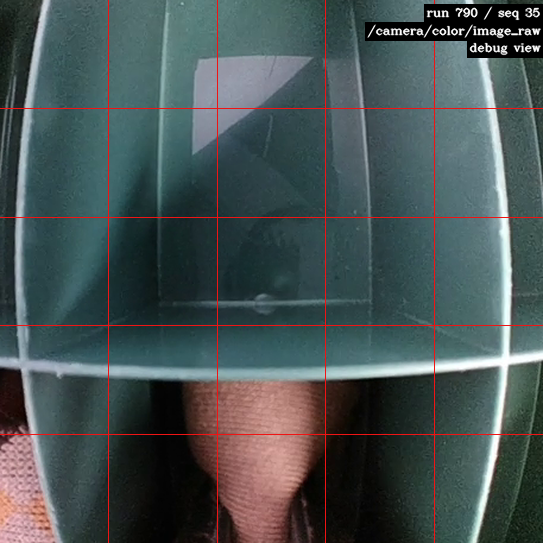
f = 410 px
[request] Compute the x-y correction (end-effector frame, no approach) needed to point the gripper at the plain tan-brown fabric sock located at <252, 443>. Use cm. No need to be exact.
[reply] left 0 cm, up 3 cm
